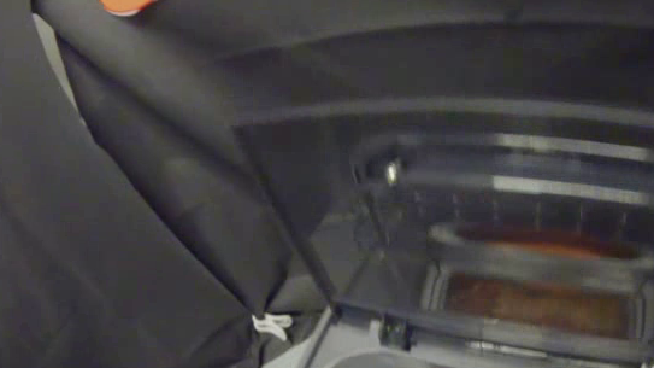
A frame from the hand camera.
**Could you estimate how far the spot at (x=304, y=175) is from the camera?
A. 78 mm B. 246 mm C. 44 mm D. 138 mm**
B. 246 mm

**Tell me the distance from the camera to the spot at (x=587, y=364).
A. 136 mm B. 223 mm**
B. 223 mm

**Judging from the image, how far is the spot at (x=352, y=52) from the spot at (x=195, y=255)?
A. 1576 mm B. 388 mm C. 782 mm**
C. 782 mm

